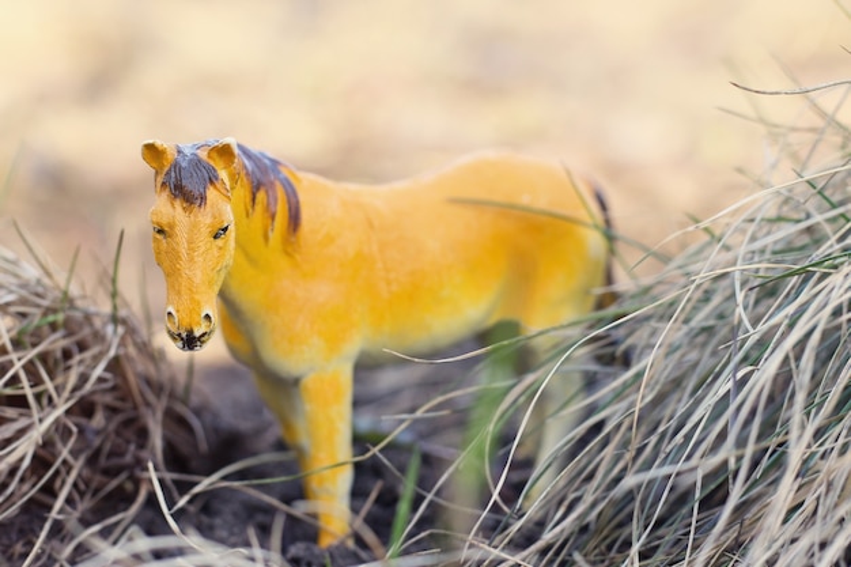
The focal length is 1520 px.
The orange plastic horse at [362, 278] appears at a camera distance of 12.8 inches.
